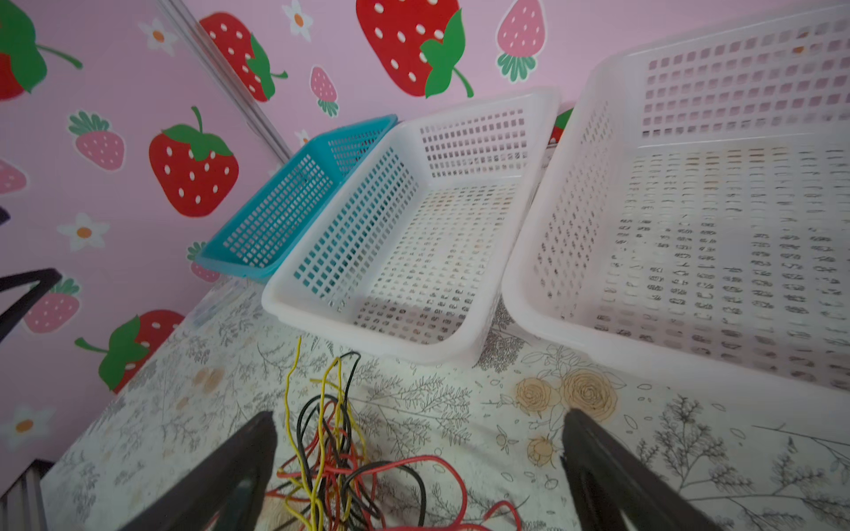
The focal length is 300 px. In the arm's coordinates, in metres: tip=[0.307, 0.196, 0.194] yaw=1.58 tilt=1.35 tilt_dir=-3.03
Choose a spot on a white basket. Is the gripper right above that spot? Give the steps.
White basket: pixel (388, 279)
Spot straight below the gripper: below the image
Gap right in the image ~ -0.115 m
Gap up in the image ~ 0.258 m
Image right, in the arm's axes = (cos(yaw), sin(yaw)) = (cos(1.58), sin(1.58)) = (-0.009, 1.000)
Image up, in the arm's axes = (-sin(yaw), cos(yaw)) = (-1.000, -0.009)
Move = gap right * image right + gap up * image up = -0.115 * (-0.009, 1.000) + 0.258 * (-1.000, -0.009) = (-0.257, -0.117) m
New position = tip + move = (0.307, 0.196) + (-0.257, -0.117) = (0.050, 0.079) m
Distance to move = sqrt((-0.257)**2 + (-0.117)**2) = 0.282 m
Lined up (within 0.02 m)? 0.282 >= 0.02, so no
